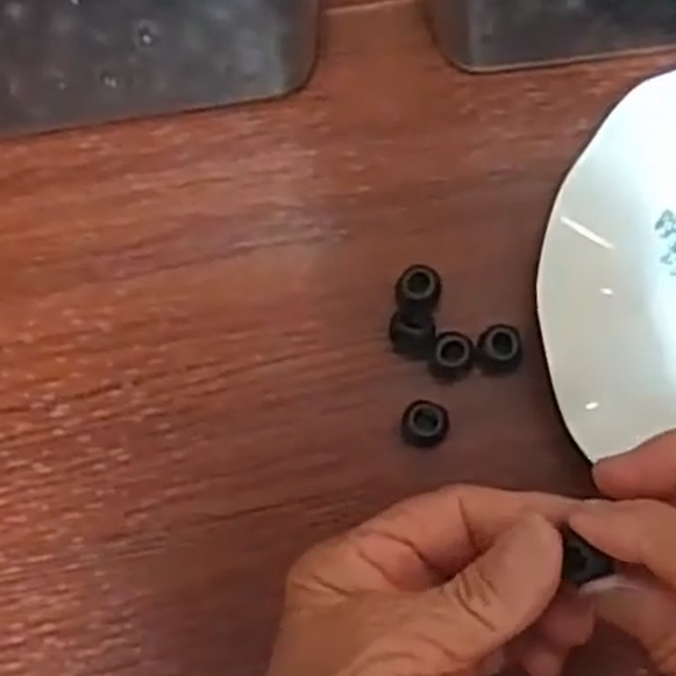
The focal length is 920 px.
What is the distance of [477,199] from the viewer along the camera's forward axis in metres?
0.345

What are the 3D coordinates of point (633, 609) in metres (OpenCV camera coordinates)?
(0.074, 0.068, 0.221)

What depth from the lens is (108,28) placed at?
0.329 metres

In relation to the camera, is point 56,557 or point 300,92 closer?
point 56,557

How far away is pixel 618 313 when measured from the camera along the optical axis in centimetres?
31.0

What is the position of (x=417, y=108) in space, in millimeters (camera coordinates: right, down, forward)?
(30, -85, 352)

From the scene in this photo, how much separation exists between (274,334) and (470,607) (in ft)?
0.456

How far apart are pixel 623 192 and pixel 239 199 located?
137 mm

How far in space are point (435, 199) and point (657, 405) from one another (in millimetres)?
111

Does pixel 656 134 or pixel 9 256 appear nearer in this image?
pixel 656 134

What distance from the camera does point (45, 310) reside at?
343mm

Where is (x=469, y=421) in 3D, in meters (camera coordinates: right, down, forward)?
(0.047, 0.030, 0.323)

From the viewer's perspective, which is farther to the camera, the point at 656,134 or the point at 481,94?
the point at 481,94

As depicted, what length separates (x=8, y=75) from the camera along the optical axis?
327 mm

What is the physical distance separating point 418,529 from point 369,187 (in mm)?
143

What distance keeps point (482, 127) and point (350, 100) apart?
5.0 cm

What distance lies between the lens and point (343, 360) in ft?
1.092

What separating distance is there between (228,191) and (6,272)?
0.282ft

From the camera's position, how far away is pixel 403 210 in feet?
1.130

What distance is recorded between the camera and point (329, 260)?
0.341 m

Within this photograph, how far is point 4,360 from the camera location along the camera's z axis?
1.120ft
